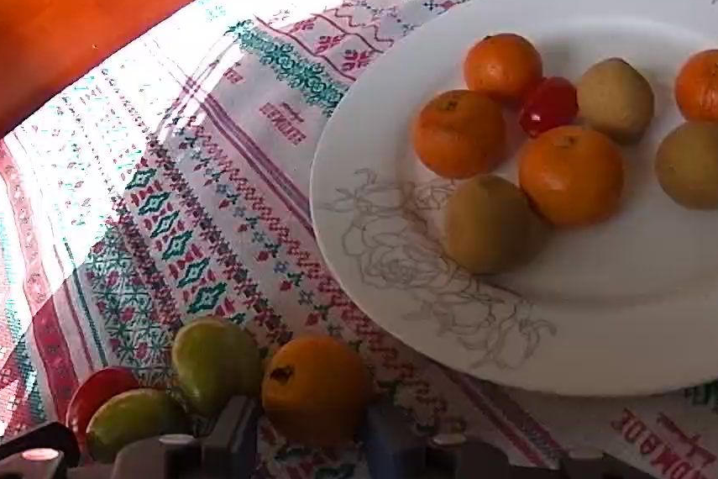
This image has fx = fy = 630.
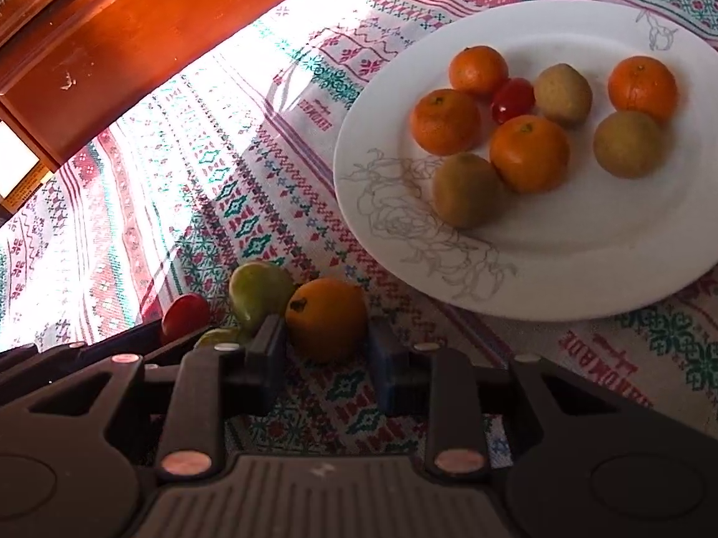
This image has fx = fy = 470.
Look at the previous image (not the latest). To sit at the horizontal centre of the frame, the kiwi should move left.
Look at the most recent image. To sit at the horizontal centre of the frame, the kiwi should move left.
